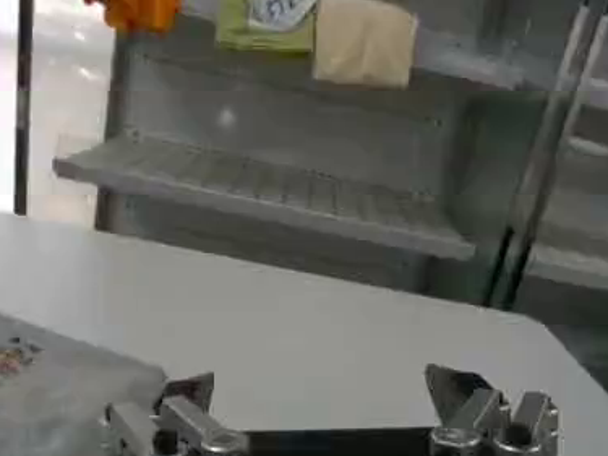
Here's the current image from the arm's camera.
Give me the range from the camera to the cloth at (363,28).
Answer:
1021 mm
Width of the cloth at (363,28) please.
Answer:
187 mm
